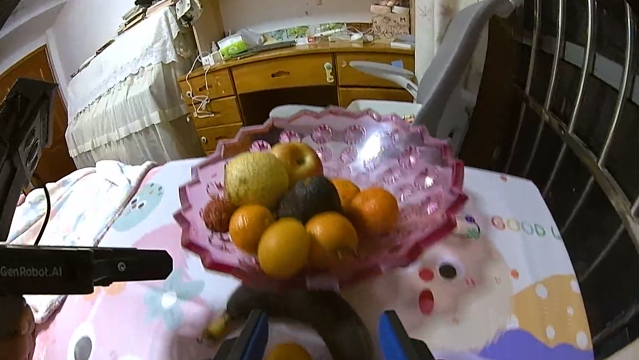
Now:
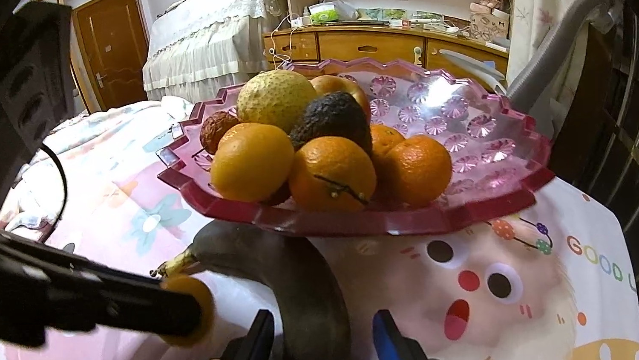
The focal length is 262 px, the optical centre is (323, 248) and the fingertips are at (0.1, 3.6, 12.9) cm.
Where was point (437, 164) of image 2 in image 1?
[388, 207]
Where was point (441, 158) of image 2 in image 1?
[390, 202]
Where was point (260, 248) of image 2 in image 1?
[291, 298]
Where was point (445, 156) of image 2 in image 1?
[392, 199]
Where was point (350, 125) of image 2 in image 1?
[330, 199]
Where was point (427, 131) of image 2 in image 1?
[366, 167]
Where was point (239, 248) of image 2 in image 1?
[273, 302]
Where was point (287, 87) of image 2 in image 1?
[266, 170]
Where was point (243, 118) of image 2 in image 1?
[238, 202]
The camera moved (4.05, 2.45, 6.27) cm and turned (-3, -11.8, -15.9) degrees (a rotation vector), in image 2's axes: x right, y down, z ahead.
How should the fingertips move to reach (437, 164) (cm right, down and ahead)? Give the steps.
Same point in image 1: (388, 207)
Lens distortion: too large to triangulate
Estimated depth ≈ 12.9 cm
Right of the camera ≈ 6.3 cm
Down from the camera ≈ -4.6 cm
From the fingertips = (right, down, depth) − fingertips = (6.3, -4.6, 12.9) − (0.1, 3.6, 12.9) = (6.2, -8.2, 0.0) cm
If I closed now, would that point be between the fingertips? no
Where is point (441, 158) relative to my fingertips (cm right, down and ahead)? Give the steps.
Same point in image 1: (390, 202)
Lens distortion: too large to triangulate
Estimated depth ≈ 13.0 cm
Right of the camera ≈ 6.6 cm
Down from the camera ≈ -5.1 cm
From the fingertips = (right, down, depth) − fingertips = (6.6, -5.1, 13.0) − (0.1, 3.6, 12.9) = (6.5, -8.7, 0.1) cm
If I closed now, would that point be between the fingertips? no
